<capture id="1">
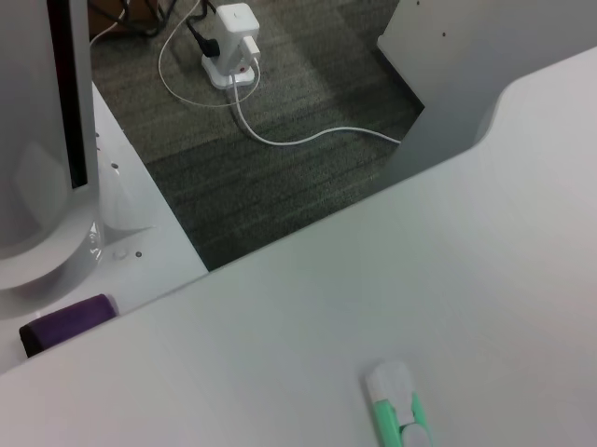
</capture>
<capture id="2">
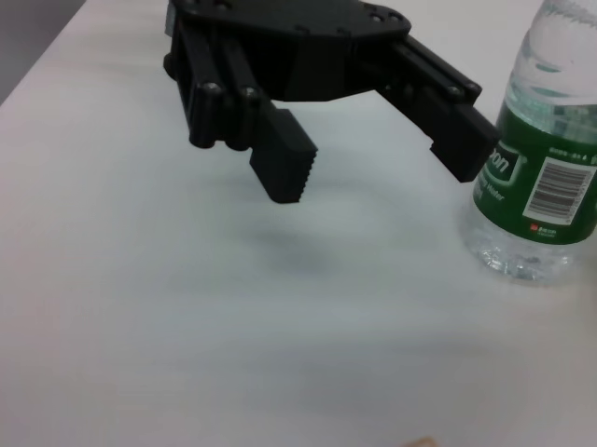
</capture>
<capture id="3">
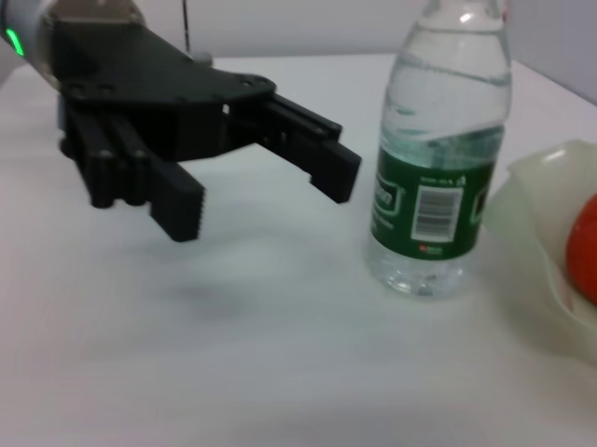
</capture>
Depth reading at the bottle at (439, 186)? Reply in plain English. 271 millimetres, roughly.
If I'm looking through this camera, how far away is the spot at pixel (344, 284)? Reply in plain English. 322 millimetres, roughly.
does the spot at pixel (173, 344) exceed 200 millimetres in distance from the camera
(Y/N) Y
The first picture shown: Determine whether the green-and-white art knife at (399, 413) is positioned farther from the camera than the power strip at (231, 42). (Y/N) N
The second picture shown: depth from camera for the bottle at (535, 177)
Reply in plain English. Maybe 244 millimetres.
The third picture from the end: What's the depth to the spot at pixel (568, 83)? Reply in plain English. Somewhere near 323 millimetres.
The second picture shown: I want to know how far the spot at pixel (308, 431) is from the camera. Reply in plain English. Close to 210 millimetres.
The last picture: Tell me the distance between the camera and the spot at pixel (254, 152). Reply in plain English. Its depth is about 467 millimetres.
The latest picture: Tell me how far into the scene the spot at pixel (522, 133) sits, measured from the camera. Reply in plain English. Maybe 520 millimetres.
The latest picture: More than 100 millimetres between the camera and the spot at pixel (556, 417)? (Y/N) Y
